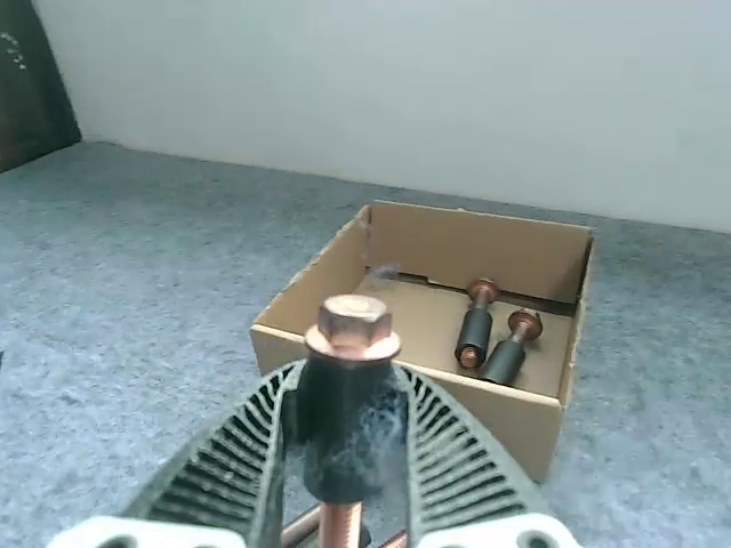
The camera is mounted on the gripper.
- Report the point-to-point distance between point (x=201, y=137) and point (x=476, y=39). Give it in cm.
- ~34.1 cm
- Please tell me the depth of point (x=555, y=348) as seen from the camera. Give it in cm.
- ~30.4 cm
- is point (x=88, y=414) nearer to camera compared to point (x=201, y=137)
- Yes
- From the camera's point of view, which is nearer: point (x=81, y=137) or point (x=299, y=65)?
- Point (x=299, y=65)
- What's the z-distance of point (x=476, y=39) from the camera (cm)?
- ~41.3 cm
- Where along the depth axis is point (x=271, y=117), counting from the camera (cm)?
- ~54.2 cm
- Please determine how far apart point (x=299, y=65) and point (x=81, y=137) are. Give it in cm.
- ~37.9 cm
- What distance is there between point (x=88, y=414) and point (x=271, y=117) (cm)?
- ~35.6 cm
